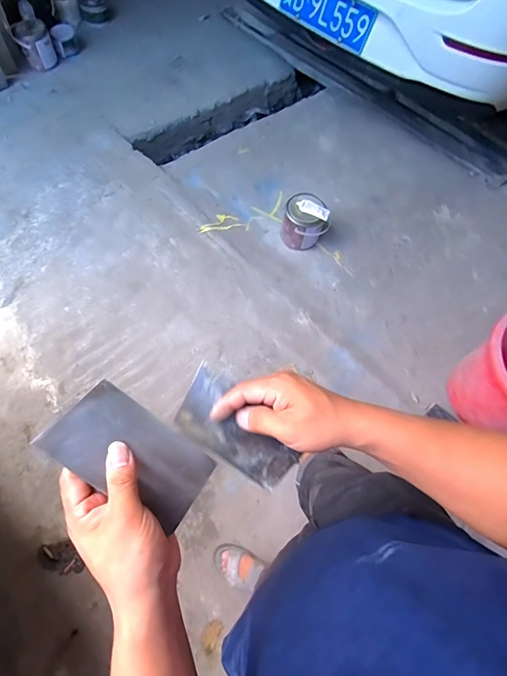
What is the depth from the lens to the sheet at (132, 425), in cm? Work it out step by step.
Edge pixels: (67, 411), (195, 500)
Real size parallel to the image plane ≈ 13.3 cm
Apparent size = √((195 − 67)² + (500 − 411)²) = 156 px
Focal length ≈ 380 px
Depth = focal length × real size / apparent size = 380 × 13.3 / 156 = 32.4 cm
